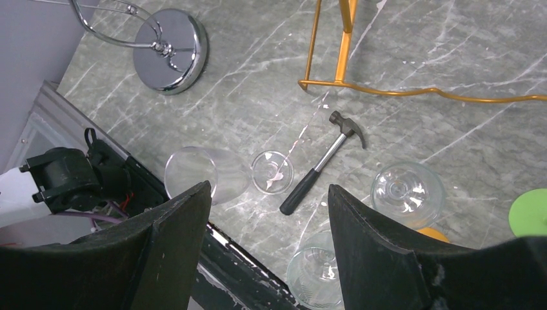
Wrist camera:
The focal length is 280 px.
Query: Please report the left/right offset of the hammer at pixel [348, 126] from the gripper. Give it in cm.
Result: Just about 10.2 cm right.
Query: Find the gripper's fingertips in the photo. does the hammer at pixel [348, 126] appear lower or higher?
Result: In the photo, the hammer at pixel [348, 126] appears higher than the gripper's fingertips.
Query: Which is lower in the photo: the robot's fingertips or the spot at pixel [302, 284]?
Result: In the photo, the spot at pixel [302, 284] appears lower than the robot's fingertips.
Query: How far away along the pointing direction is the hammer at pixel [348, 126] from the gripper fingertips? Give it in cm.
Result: Around 19.8 cm to go.
